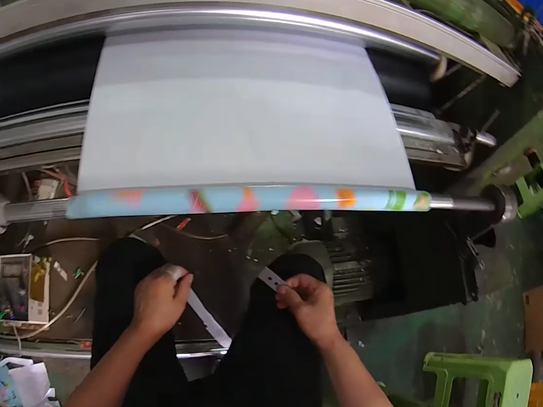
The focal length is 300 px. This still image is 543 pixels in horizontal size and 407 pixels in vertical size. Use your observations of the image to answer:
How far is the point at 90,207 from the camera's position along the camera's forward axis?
0.275 m

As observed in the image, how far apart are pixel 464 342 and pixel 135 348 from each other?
4.933 ft

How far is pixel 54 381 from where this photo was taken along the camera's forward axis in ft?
2.409

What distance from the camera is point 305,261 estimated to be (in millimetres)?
559

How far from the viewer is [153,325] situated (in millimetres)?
361

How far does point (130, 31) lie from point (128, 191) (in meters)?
0.300

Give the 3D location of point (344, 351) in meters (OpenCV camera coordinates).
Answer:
(0.108, 0.198, 0.369)

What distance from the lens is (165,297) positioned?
1.251ft

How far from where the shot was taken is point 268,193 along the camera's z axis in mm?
326

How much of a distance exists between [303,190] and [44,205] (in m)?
0.296

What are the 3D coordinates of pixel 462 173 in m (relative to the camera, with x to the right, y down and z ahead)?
(0.430, -0.079, 0.562)

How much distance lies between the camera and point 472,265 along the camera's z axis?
54.2 cm

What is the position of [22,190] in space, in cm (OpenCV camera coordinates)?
(-88.0, -7.9, 79.6)

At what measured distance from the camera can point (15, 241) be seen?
0.751 metres

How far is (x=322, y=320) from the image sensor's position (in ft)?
1.303
